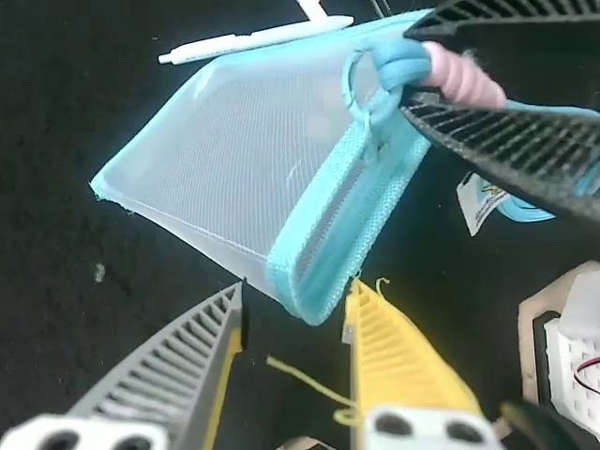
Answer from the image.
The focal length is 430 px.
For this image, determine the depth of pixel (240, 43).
31.6 centimeters
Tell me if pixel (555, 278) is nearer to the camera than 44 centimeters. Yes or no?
yes
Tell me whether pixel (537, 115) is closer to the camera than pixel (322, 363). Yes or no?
yes
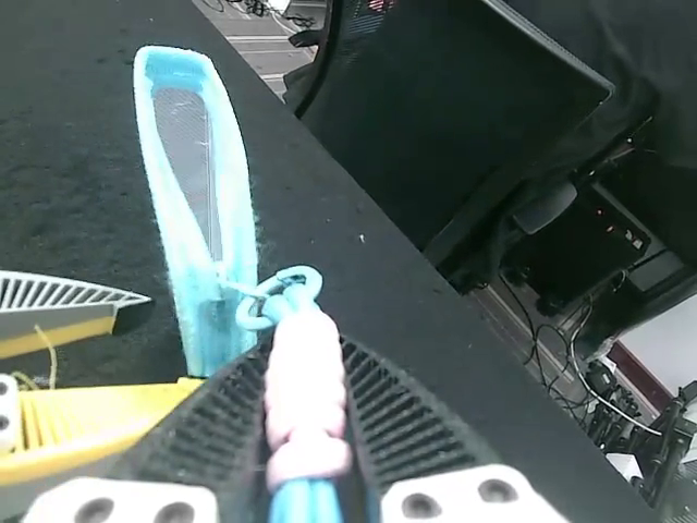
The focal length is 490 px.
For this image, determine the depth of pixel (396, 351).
41.1 centimeters
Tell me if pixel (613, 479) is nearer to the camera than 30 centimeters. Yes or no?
no
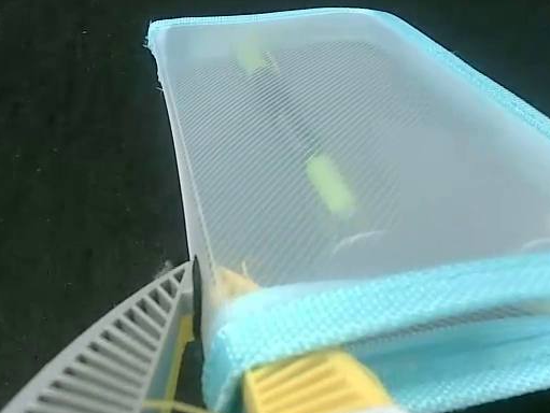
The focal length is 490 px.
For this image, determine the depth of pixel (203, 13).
27.3 centimeters
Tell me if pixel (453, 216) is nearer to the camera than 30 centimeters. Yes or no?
yes
